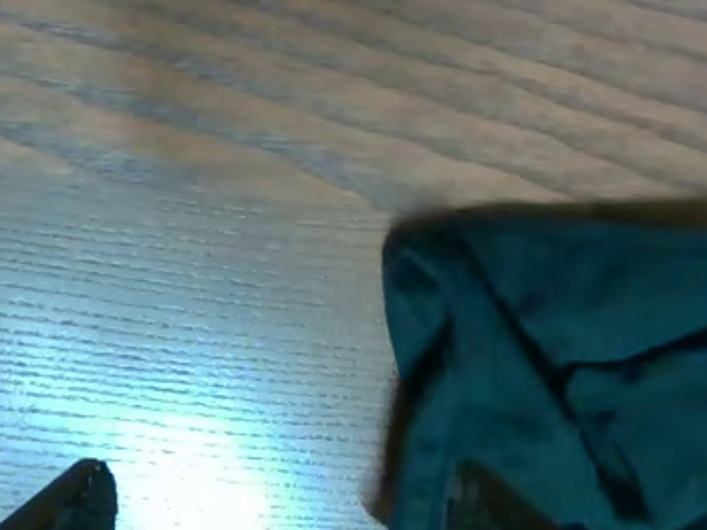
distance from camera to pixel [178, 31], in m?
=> It's roughly 0.183 m from the lens.
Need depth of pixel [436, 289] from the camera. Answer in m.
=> Roughly 0.222 m.
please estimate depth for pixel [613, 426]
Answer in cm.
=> Depth: 25.6 cm.
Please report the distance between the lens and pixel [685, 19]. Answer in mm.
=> Roughly 226 mm.
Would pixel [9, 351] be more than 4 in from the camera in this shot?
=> Yes.
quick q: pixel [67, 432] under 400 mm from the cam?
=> Yes.
